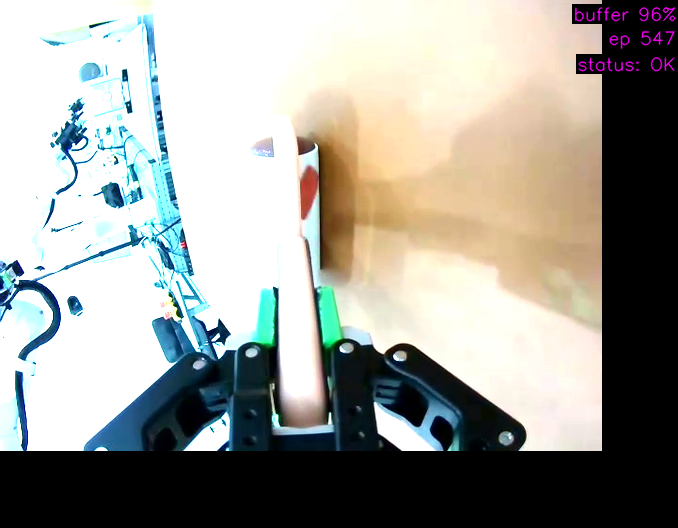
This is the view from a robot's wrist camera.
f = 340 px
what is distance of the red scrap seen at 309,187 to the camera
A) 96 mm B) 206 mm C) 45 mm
B
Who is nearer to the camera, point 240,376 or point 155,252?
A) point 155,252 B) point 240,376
B
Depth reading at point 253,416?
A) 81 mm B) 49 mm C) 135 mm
A
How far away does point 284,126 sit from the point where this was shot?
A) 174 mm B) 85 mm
A
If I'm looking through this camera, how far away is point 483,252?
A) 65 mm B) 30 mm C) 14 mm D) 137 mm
D
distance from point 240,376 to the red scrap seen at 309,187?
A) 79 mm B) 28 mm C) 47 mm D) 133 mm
D
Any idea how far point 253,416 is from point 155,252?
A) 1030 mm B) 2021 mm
B
